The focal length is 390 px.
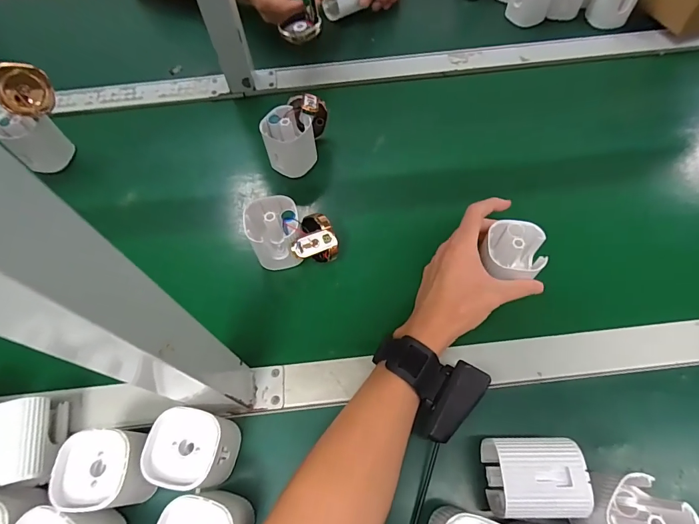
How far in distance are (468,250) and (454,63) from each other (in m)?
0.367

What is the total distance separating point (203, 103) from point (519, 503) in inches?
24.20

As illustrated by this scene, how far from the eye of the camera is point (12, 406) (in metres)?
0.327

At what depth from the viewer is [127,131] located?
579 mm

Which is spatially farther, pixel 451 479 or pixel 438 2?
pixel 438 2

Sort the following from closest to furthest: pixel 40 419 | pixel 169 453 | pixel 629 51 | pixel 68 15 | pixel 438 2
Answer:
pixel 169 453 → pixel 40 419 → pixel 629 51 → pixel 438 2 → pixel 68 15

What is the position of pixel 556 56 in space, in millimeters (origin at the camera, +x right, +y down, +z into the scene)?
(308, -306, 583)

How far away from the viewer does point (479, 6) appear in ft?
2.253

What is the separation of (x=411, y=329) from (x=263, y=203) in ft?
0.672

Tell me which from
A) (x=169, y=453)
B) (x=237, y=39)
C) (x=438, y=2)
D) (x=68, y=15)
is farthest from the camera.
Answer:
(x=68, y=15)

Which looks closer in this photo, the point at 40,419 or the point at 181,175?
the point at 40,419

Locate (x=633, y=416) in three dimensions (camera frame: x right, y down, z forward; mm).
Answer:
(258, 140, 356)

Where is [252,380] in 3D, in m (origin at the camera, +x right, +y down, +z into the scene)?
(-0.093, 0.113, 0.376)

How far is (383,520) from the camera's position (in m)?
0.296

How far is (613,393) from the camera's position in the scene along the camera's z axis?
364 mm

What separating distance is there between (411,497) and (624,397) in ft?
0.714

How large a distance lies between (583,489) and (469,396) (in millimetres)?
97

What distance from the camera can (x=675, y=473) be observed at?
0.334m

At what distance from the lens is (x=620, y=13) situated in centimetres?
60.1

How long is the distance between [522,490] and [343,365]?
0.175 m

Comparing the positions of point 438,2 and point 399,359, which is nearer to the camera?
point 399,359

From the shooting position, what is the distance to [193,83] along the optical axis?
588 mm

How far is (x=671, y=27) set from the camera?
0.583 m
